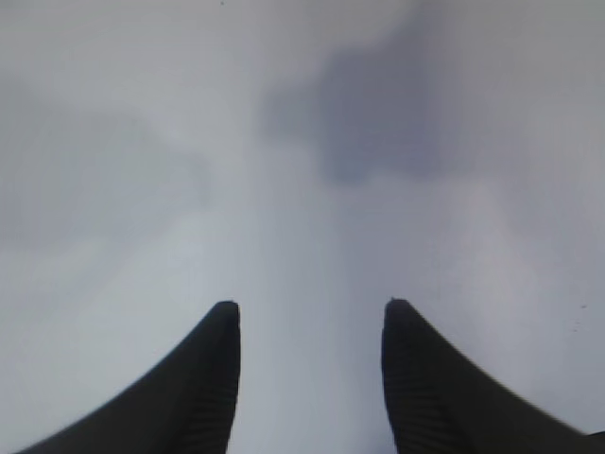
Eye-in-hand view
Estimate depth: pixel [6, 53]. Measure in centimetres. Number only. 21.9
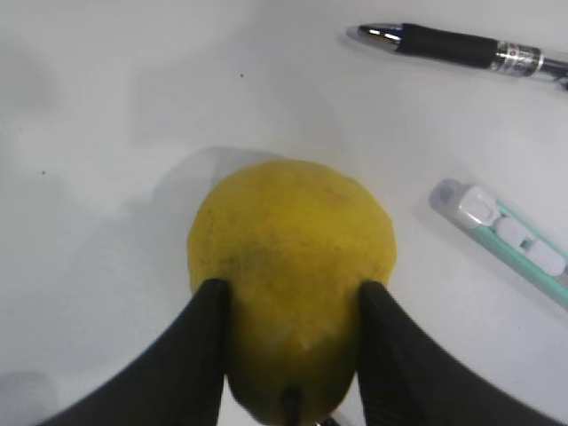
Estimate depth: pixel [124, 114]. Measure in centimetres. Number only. 16.8
